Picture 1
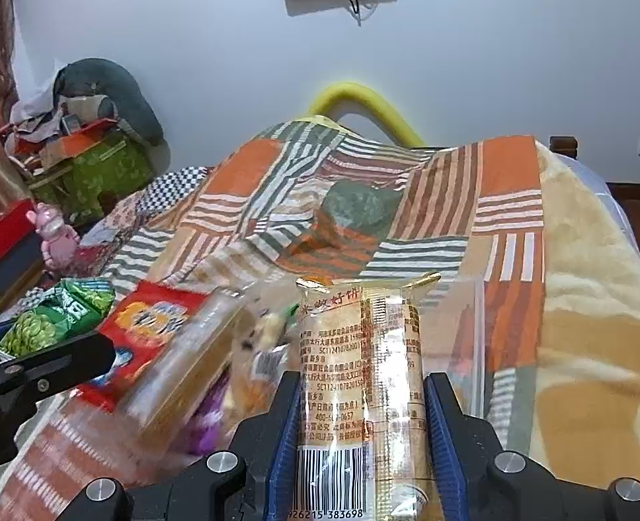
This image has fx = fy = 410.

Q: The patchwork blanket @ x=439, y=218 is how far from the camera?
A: About 58.0 centimeters from the camera.
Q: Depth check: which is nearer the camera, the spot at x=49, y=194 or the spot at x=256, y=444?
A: The spot at x=256, y=444, it seems.
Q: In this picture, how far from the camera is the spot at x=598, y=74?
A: It's roughly 118.4 centimeters from the lens.
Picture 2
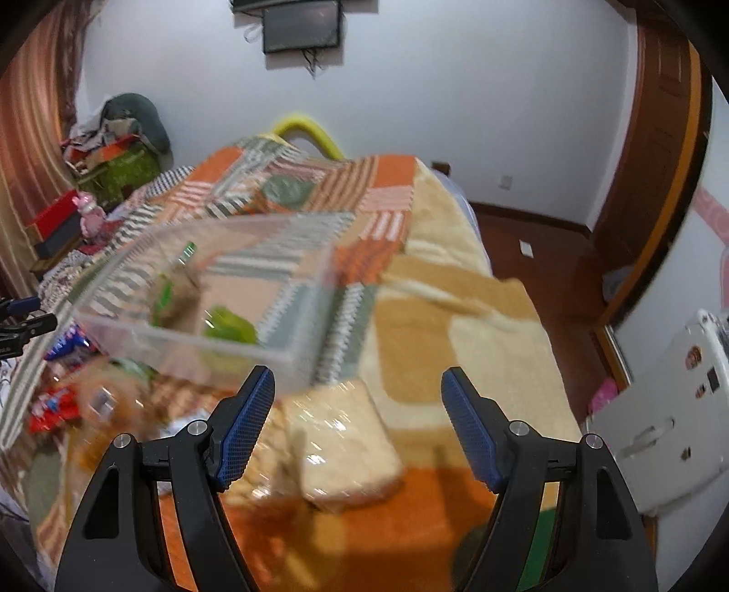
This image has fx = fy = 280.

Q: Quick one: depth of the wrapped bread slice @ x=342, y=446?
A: About 13.9 centimeters.
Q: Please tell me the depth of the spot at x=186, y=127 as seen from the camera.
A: It's roughly 124.4 centimeters from the lens.
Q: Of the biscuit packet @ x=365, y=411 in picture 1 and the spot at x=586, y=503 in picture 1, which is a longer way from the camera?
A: That would be the biscuit packet @ x=365, y=411 in picture 1.
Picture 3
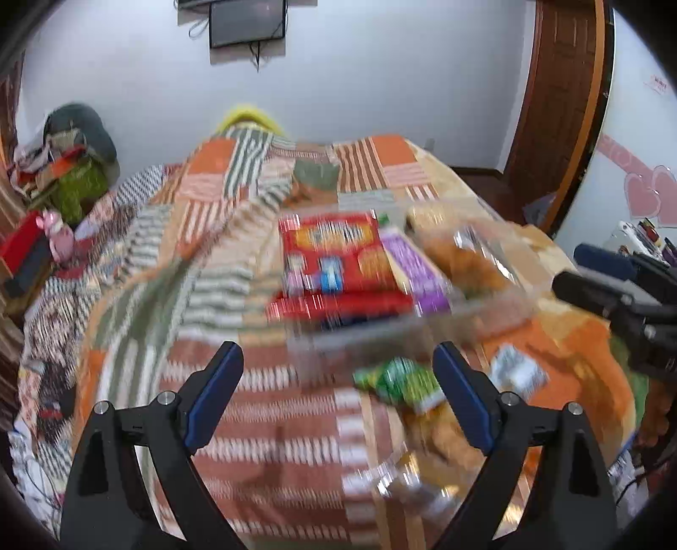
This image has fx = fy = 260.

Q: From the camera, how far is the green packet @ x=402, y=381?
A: That's 17.5 centimeters.
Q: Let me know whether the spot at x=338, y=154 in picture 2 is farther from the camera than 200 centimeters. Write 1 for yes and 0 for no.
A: 0
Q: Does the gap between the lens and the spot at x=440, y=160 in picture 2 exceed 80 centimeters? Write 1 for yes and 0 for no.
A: 1
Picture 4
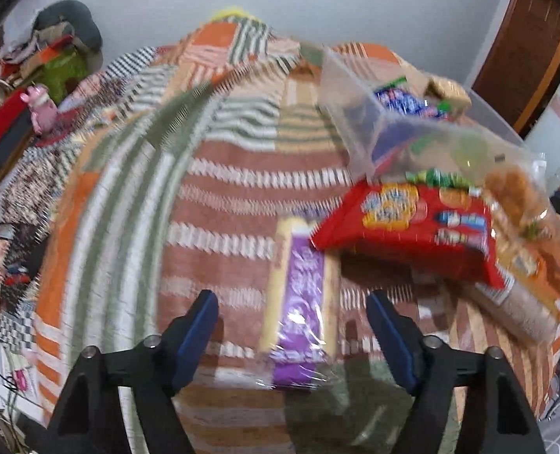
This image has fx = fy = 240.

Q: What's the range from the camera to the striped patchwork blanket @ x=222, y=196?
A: The depth is 19.3 centimeters.
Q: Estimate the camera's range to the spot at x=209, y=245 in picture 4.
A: I'd estimate 16.7 centimeters.
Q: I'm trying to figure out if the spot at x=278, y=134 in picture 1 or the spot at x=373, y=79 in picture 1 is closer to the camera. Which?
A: The spot at x=278, y=134 in picture 1 is nearer the lens.
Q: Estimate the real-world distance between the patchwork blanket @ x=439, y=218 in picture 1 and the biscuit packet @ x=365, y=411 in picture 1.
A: It comes to 51.8 centimeters.
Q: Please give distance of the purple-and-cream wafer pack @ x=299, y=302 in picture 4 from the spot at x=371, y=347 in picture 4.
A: Approximately 5.6 centimeters.
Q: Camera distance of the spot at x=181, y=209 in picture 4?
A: About 17.5 centimeters from the camera.
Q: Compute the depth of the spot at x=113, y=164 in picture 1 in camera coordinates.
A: The camera is 158.9 centimeters from the spot at x=113, y=164 in picture 1.
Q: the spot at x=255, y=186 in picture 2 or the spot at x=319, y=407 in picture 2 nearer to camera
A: The spot at x=319, y=407 in picture 2 is nearer.
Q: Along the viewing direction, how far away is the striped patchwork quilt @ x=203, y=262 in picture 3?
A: 32.6 centimeters or so.
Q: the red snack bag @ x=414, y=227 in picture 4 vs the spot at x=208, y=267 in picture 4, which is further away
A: That would be the spot at x=208, y=267 in picture 4.
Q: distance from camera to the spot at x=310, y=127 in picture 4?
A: About 26.0 centimeters from the camera.
